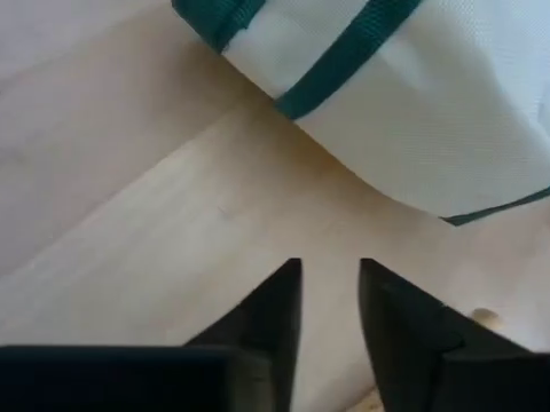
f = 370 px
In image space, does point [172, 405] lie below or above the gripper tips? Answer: below
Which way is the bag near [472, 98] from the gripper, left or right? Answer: right
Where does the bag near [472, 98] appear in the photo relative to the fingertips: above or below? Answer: above
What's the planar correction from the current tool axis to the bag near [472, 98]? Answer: right: 1.6 inches / up: 1.9 inches
